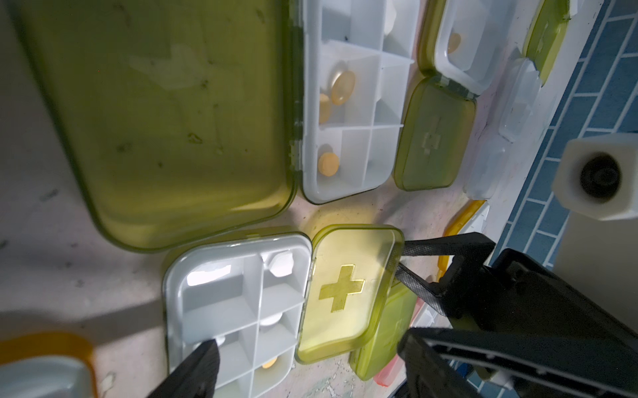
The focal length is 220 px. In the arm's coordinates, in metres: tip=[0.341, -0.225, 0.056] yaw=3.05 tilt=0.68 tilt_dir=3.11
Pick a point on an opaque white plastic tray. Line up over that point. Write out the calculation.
Opaque white plastic tray: at (222, 292)
Spot straight below the gripper: (275, 296)
Gap right in the picture ≈ -0.023 m
Gap up in the picture ≈ 0.009 m
Picture right, in the arm's axes = (cos(yaw), sin(yaw)) = (cos(3.05), sin(3.05)) = (-0.996, 0.091)
Picture up, in the arm's axes = (-sin(yaw), cos(yaw)) = (-0.091, -0.996)
Move = gap right × picture right + gap up × picture up = -0.023 × (-0.996, 0.091) + 0.009 × (-0.091, -0.996) = (0.022, -0.011) m
Target = tip + move = (0.341, -0.225) + (0.022, -0.011) = (0.363, -0.236) m
Length of the move = √(0.022² + (-0.011)²) = 0.025 m
Already lined up (within 0.02 m)? 0.025 ≥ 0.02, so no
